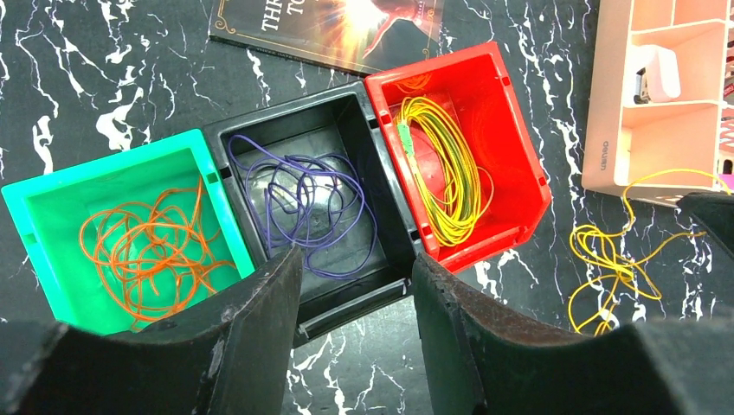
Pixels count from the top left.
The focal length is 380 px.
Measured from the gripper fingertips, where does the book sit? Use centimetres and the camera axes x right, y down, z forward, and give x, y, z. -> (0.5, -18.2, 20.2)
